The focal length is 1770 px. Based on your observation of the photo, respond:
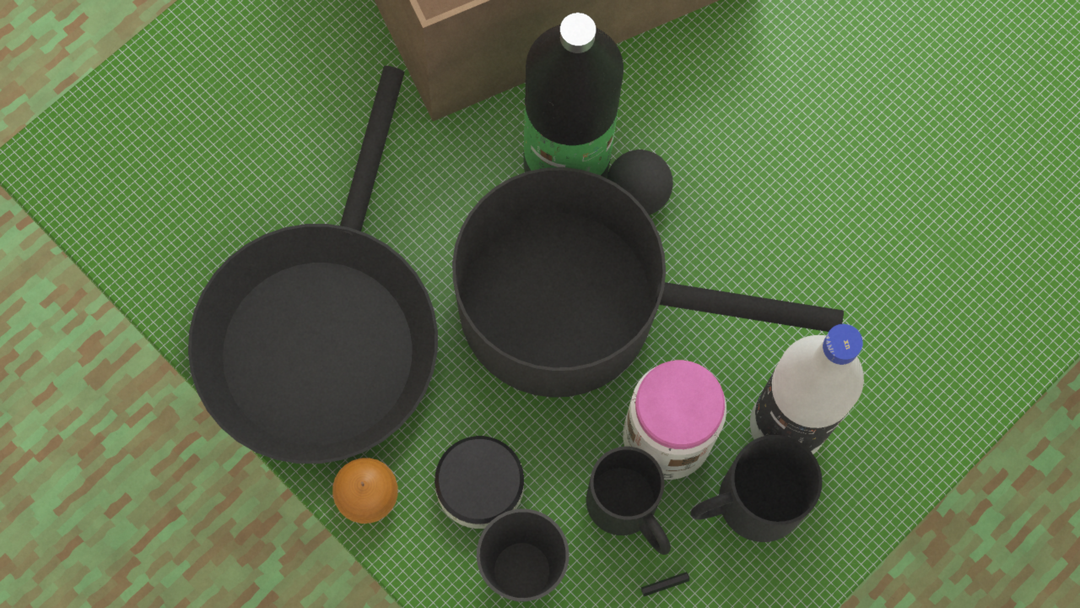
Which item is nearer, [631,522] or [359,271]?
[631,522]

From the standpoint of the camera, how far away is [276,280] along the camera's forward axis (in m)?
1.764

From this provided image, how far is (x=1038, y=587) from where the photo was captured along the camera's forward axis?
2.553m

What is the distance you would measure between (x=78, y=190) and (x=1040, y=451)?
1.493 m

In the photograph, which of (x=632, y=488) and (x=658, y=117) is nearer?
(x=632, y=488)

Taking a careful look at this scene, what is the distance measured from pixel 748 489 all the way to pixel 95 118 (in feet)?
2.493

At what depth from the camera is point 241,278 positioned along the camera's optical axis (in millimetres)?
1746

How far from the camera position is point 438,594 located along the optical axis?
168.1 centimetres

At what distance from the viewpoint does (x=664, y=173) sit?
1.746 m

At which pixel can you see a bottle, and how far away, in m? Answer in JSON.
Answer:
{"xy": [812, 388], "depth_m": 1.519}

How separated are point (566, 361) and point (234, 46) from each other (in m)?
0.482

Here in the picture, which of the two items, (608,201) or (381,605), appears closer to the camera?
(608,201)

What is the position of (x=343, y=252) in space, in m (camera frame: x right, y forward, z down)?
(-0.195, 1.758, -0.051)

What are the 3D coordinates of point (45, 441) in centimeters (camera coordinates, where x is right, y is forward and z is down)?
(-72.2, 258.9, 20.0)

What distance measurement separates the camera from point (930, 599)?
2.546 meters

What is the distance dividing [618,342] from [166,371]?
3.532 ft

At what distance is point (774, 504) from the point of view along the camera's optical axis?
67.24 inches

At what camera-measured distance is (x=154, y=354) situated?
2.630 meters
